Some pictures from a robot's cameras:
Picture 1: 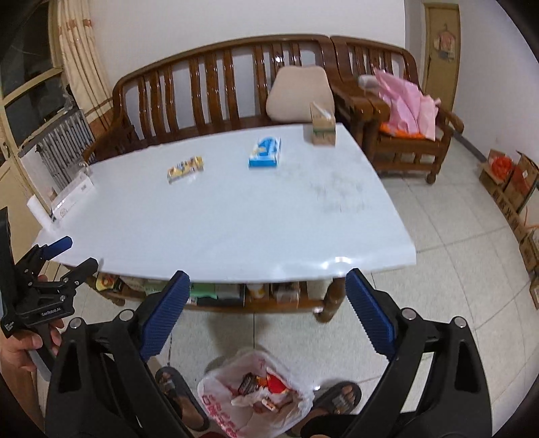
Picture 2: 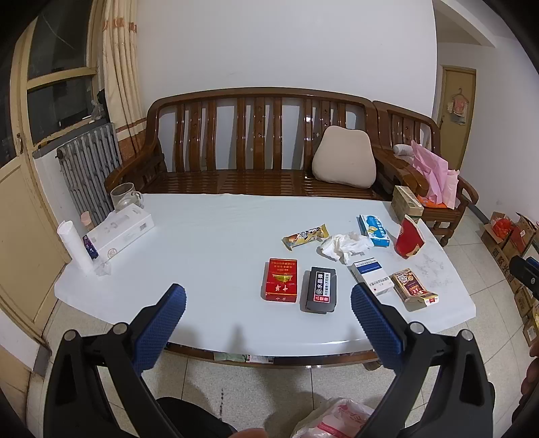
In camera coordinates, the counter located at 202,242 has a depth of 18.9 inches.
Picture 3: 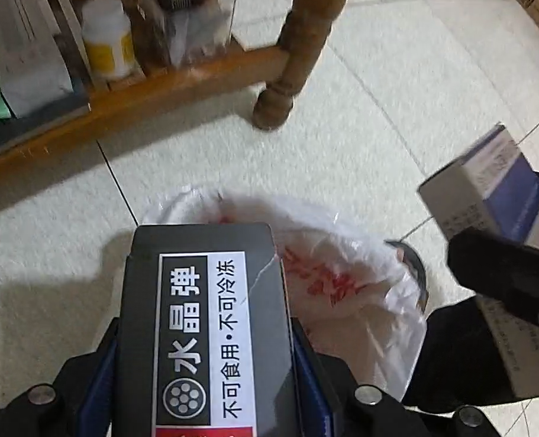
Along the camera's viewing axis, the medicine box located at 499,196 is 3.7 inches out.
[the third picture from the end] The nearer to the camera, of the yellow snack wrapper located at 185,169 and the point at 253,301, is the yellow snack wrapper located at 185,169.
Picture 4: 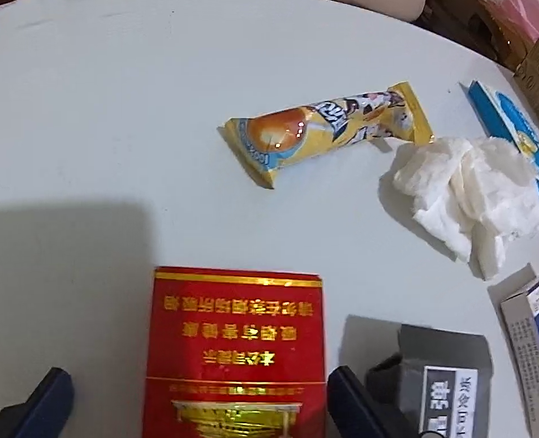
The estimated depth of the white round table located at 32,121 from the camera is 6.0 inches.
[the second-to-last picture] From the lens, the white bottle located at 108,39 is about 11.2 inches away.
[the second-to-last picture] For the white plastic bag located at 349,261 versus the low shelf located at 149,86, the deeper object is the low shelf.
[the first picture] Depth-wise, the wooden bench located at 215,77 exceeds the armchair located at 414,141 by 11.0 inches.
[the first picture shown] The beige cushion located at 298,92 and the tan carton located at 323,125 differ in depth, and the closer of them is the tan carton.
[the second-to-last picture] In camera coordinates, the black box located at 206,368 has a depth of 3.6 inches.
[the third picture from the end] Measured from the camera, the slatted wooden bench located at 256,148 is 52.3 inches away.
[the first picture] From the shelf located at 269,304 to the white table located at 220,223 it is 13.7 inches.
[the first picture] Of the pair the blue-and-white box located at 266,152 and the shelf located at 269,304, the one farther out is the shelf.
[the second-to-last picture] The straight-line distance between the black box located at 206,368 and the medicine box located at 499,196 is 3.9 inches.
